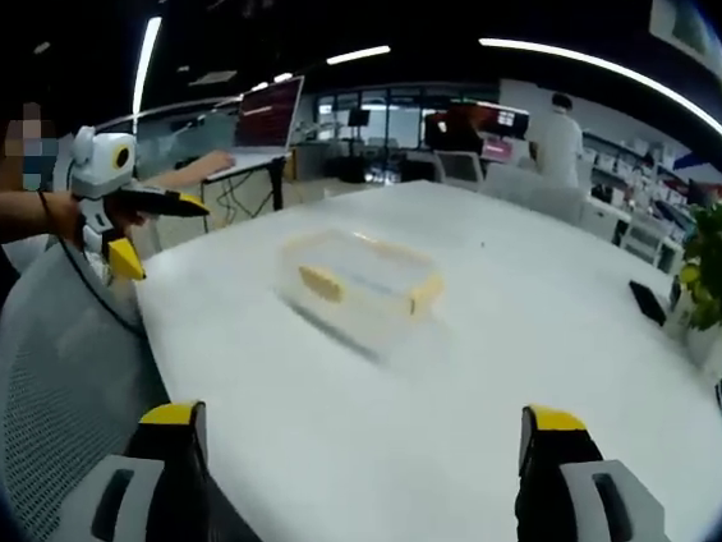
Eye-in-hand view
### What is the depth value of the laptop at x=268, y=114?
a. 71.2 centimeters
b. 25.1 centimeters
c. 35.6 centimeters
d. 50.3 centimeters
a

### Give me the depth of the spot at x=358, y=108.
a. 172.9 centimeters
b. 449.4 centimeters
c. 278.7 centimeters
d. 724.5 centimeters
b

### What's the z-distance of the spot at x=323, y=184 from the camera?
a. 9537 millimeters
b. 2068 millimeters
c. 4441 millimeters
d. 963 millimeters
c

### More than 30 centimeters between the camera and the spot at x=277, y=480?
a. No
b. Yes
a

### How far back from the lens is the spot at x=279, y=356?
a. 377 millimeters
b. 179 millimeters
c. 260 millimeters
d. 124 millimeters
c

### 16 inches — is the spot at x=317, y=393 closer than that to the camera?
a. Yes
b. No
a

